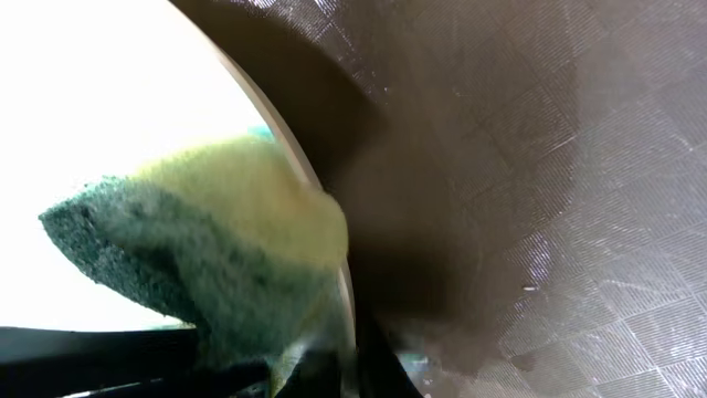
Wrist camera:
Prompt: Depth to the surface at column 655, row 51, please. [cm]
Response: Roughly 6 cm from the viewpoint.

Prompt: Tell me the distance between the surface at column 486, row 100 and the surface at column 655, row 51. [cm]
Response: ~3 cm

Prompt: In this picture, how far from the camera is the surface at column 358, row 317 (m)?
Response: Roughly 0.09 m.

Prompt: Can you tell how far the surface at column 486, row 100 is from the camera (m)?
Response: Its depth is about 0.07 m.

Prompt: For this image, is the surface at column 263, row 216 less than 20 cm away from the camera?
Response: Yes.

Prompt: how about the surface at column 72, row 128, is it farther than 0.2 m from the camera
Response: No.

